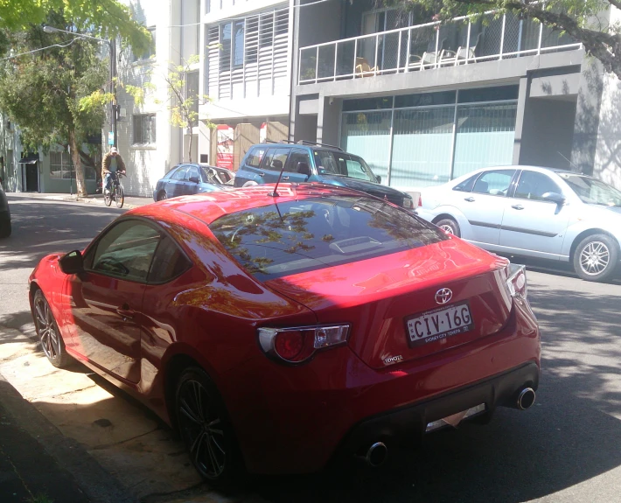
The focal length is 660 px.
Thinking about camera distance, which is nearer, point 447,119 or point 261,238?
point 261,238

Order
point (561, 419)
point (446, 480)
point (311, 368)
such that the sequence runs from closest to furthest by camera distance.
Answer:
point (311, 368) < point (446, 480) < point (561, 419)

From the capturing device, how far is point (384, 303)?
3.03m

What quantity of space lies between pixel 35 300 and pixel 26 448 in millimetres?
2159

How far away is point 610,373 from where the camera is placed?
16.6ft

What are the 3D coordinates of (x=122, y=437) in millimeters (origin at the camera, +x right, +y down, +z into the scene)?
(-1178, 1165, 4113)

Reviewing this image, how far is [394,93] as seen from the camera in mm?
19375

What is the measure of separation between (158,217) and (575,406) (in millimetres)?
3011

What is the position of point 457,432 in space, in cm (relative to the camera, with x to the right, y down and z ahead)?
(89, 110, 398)

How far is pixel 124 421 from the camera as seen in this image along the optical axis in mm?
4375

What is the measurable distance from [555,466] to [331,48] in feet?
62.6

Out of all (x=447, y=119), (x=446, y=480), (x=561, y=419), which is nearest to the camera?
(x=446, y=480)

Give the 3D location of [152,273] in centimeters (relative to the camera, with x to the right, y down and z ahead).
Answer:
(-92, 13, 382)

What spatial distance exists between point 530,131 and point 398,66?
466 centimetres

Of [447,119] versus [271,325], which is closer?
[271,325]

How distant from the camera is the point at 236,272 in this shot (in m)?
3.32

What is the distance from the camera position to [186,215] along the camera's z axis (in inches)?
154

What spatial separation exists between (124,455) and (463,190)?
27.8 feet

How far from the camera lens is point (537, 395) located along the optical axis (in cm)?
460

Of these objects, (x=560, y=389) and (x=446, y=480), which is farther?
(x=560, y=389)

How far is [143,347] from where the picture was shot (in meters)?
3.74

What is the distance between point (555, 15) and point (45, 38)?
23.1 metres

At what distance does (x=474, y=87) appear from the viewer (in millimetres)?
17406
